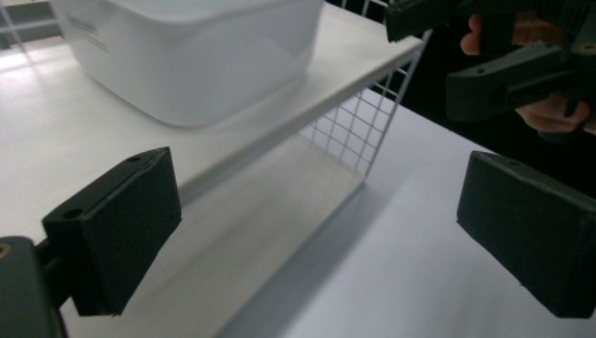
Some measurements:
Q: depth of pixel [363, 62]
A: 23.0 cm
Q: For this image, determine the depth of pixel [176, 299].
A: 27.2 cm
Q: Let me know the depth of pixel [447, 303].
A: 31.8 cm
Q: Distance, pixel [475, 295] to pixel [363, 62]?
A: 27.9 cm
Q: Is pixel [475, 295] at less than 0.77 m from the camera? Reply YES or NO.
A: YES
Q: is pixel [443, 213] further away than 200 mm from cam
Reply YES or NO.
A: YES
